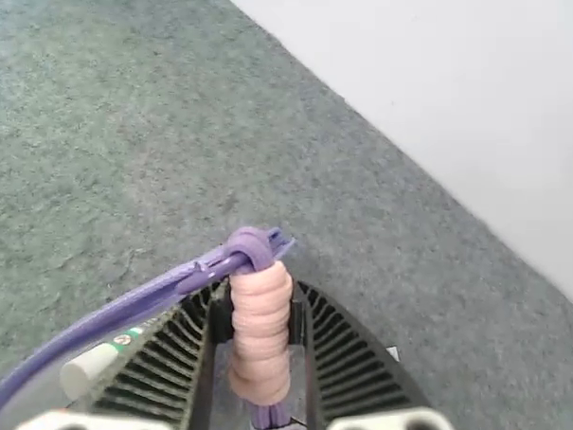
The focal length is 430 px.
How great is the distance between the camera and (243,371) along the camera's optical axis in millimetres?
126

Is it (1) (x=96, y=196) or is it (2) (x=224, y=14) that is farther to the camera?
(2) (x=224, y=14)

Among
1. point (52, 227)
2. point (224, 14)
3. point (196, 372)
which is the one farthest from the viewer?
point (224, 14)

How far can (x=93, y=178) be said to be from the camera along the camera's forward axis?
1.306 ft

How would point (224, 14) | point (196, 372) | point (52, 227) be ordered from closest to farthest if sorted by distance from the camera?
point (196, 372)
point (52, 227)
point (224, 14)

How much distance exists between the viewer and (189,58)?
48.8 cm

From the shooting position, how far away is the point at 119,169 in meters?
0.408

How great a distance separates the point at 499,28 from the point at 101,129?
37.4 centimetres

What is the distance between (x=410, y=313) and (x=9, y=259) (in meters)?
0.354

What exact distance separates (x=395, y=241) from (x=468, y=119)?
0.143 meters

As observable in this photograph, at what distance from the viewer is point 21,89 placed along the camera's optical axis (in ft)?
1.376

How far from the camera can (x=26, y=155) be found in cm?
39.3

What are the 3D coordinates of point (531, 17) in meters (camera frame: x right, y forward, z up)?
(0.196, 0.347, 0.158)

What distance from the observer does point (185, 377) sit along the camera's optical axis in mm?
93

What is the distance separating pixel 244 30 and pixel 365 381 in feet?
1.676

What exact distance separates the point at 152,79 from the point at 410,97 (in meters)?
0.277

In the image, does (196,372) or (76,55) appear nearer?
(196,372)

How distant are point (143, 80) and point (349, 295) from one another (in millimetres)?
311

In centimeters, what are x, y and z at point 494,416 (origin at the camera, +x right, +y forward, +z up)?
(18.5, 38.7, -17.9)

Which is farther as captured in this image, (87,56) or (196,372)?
(87,56)

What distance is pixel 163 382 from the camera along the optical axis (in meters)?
0.089

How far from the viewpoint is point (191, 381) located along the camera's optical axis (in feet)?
0.297

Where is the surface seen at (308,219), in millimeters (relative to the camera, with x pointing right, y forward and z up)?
(22, 431, -4)
